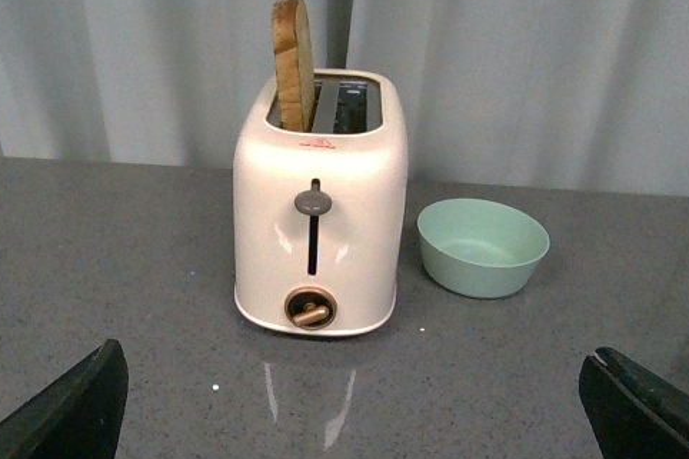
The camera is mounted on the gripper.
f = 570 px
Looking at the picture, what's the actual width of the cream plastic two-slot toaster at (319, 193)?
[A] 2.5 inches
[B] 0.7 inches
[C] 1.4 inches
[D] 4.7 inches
D
